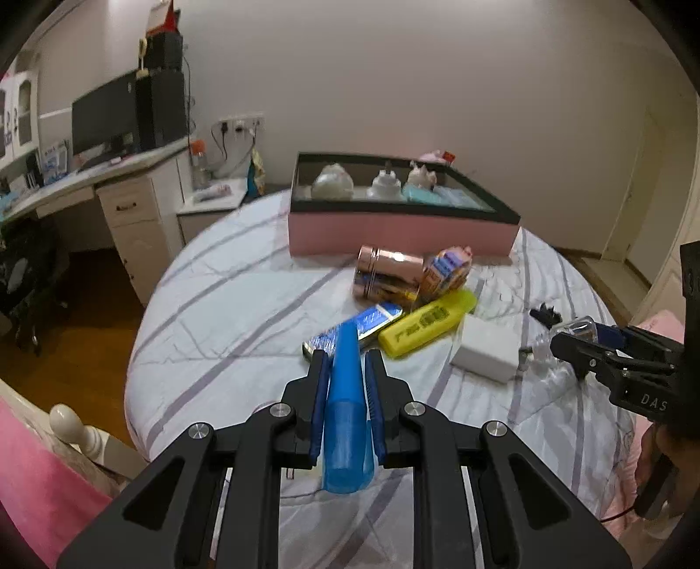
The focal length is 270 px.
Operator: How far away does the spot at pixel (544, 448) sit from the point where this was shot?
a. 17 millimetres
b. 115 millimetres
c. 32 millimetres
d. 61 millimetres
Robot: b. 115 millimetres
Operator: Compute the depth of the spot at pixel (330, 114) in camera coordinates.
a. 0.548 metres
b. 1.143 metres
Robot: b. 1.143 metres
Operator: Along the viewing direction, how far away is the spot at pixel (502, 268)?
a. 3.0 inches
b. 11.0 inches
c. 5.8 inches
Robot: b. 11.0 inches
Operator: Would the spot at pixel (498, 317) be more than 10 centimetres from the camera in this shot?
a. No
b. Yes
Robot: b. Yes
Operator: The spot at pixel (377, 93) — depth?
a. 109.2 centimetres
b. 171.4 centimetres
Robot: a. 109.2 centimetres
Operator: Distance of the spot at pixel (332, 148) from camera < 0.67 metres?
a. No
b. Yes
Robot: a. No
